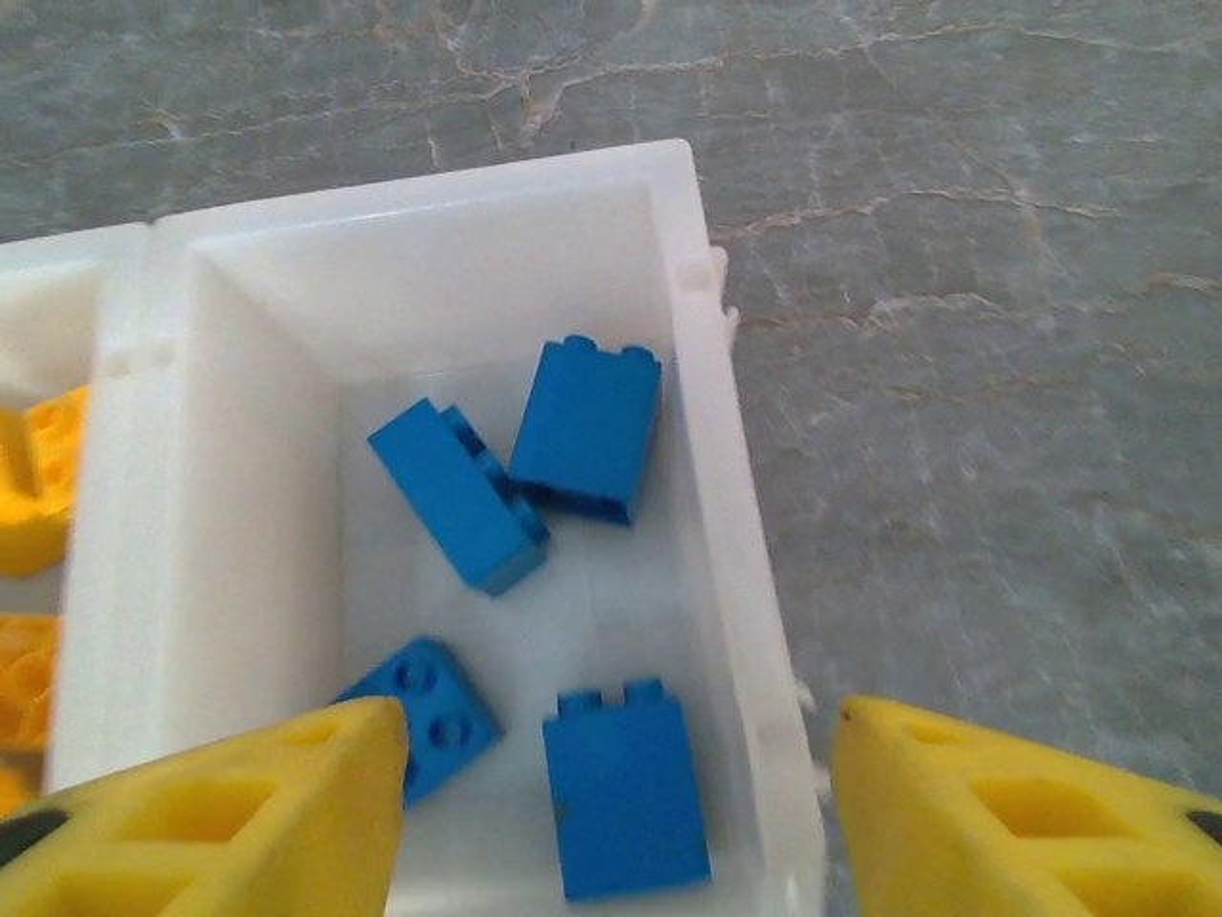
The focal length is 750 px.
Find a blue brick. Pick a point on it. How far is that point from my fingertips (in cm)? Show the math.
Where the fingertips would meet: pixel (621, 733), depth ≈ 9.3 cm
Blue brick: pixel (583, 444), depth ≈ 18.7 cm
Ahead = object depth − fingertip depth = 18.7 − 9.3 = 9.4 cm
Right of the fingertips ≈ -0.9 cm
Down from the fingertips ≈ -3.7 cm
Distance = √(ahead² + right² + down²) = √(9.4² + (-0.9)² + (-3.7)²) = 10.1 cm
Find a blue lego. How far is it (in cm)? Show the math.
Pixel: (625, 801)
Edges: (551, 800), (693, 778)
Apparent size = √((693 − 551)² + (800 − 778)²) = 144 px
Actual size ≈ 3.1 cm
Distance from the camera = focal length × actual size ÷ apparent size = 750 × 3.1 ÷ 144 = 16.1 cm
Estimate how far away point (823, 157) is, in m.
0.251
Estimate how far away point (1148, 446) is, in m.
0.212
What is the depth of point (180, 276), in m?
0.159
